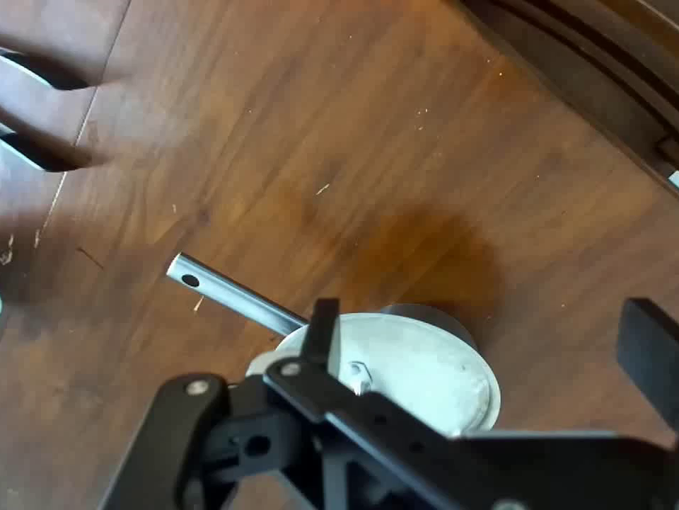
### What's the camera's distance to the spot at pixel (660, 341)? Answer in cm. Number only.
13.0

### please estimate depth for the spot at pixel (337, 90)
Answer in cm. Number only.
43.9

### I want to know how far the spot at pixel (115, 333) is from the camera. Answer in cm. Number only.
64.2

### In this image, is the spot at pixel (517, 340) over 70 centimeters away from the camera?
no

